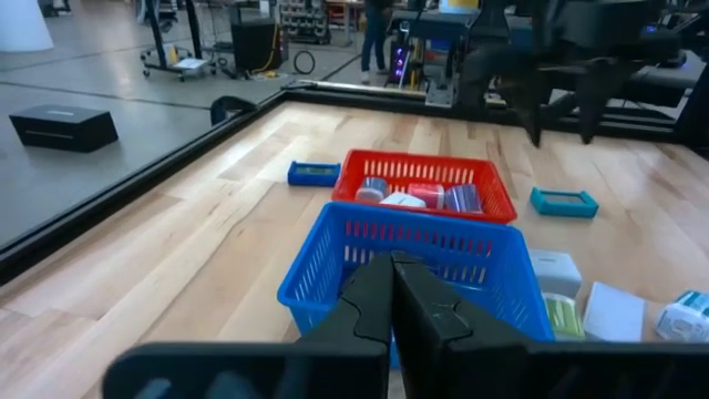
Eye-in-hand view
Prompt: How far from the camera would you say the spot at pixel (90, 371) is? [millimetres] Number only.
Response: 222

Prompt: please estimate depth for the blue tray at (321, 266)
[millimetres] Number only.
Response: 267

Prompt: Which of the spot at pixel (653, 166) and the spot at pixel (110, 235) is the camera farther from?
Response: spot at pixel (653, 166)

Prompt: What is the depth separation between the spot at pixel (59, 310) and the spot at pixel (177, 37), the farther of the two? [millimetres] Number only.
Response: 4284

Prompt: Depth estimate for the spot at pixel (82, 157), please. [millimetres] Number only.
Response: 2268

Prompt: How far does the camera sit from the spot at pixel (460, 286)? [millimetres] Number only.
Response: 293

